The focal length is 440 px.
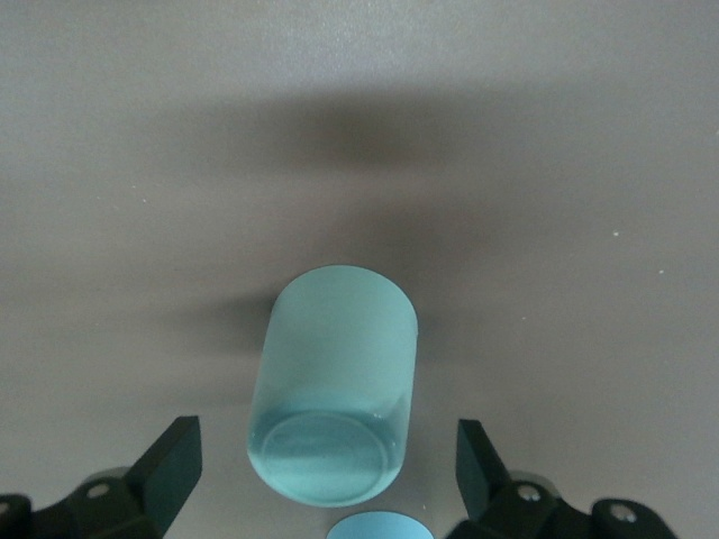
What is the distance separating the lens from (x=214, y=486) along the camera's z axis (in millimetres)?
277

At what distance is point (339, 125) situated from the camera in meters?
0.183

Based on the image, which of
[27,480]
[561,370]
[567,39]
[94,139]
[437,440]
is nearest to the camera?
[567,39]

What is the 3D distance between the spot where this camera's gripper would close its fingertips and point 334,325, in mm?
40

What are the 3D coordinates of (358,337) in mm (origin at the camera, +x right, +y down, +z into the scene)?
(-1, 26, 168)

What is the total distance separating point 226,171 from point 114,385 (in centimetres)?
14.5

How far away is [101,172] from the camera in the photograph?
19.4 cm

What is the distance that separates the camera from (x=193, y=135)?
0.610ft

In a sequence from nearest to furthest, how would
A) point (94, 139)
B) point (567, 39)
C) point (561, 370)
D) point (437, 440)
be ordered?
1. point (567, 39)
2. point (94, 139)
3. point (561, 370)
4. point (437, 440)

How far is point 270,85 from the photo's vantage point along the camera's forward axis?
0.177 m

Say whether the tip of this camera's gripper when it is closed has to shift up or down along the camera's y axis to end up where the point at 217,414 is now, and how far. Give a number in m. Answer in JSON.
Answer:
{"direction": "down", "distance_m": 0.024}

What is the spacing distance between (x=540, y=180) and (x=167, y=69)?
16.4 cm

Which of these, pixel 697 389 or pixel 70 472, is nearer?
pixel 697 389

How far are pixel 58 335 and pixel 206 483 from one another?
0.418 ft

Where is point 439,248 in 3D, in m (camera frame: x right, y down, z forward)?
(0.036, -0.011, 0.205)

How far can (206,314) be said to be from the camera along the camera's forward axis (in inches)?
8.80

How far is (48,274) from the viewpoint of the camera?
21.6cm

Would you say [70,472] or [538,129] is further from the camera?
[70,472]

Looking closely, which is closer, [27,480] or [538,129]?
[538,129]

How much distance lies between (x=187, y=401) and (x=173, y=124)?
0.153 meters

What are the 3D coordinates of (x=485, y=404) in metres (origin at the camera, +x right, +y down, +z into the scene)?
(0.069, 0.075, 0.242)

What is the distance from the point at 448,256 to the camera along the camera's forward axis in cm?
20.6

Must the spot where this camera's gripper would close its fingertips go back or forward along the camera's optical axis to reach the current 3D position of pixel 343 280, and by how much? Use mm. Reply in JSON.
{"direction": "forward", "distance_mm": 39}

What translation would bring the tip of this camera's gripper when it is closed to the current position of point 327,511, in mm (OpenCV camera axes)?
(-12, 98, 120)

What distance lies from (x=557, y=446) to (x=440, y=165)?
0.182 metres

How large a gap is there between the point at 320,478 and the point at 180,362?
0.400ft

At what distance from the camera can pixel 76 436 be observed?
0.261 m
